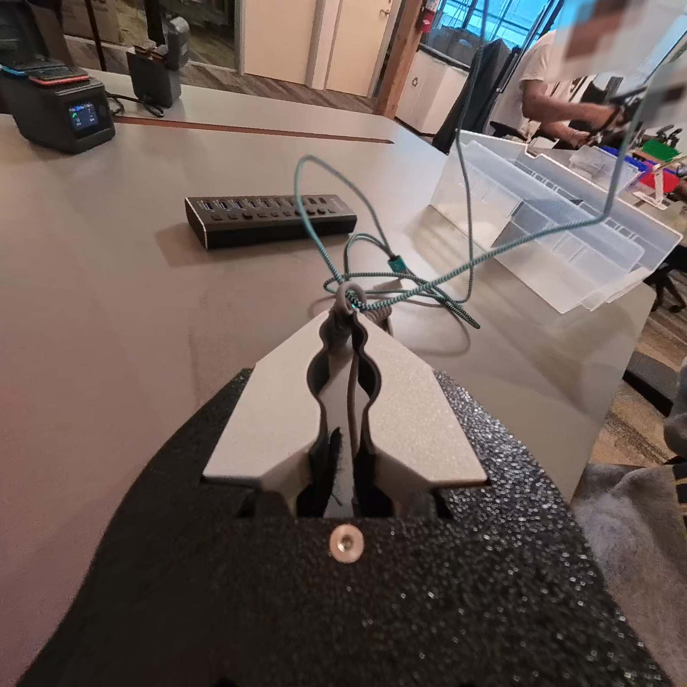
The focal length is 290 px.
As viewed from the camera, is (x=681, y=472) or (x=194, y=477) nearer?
(x=194, y=477)

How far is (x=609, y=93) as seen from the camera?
217.4 cm

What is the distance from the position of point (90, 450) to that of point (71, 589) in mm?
55

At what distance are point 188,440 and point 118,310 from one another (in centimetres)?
16.9

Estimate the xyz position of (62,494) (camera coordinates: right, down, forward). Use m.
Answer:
(-0.124, 0.067, 0.128)

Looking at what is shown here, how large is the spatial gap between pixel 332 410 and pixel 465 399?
12.0 cm

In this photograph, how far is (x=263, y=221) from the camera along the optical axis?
26.4cm

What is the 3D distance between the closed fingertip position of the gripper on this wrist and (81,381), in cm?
14.9

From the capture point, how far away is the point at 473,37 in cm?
408.4

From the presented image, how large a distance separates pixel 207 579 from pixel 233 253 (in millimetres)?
258

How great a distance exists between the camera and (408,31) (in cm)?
274.0

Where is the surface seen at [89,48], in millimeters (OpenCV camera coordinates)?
(-2110, -2452, 2396)

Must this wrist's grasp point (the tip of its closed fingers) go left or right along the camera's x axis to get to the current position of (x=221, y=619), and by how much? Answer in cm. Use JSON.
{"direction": "left", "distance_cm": 1.8}

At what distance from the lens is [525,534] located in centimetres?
5.5

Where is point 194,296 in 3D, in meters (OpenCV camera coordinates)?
(-0.113, -0.036, 0.218)

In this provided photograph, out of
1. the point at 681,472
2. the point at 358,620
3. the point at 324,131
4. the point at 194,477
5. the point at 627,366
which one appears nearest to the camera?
the point at 358,620

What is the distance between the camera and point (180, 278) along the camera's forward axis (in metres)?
0.224

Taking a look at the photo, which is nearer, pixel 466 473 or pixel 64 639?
pixel 64 639

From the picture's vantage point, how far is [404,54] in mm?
2860

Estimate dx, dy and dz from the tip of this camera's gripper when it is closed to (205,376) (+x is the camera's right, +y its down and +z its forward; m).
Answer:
(-0.087, 0.036, 0.029)

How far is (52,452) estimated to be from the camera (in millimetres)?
135

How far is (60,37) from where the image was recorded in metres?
0.349

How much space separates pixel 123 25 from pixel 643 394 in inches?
199.21

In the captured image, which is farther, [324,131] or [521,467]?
[324,131]

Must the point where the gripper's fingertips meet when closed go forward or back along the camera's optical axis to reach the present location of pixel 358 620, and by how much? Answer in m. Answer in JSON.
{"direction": "back", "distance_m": 0.110}

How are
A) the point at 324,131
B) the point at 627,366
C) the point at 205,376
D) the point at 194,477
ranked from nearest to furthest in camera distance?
the point at 194,477, the point at 205,376, the point at 627,366, the point at 324,131

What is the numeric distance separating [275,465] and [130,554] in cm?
2.8
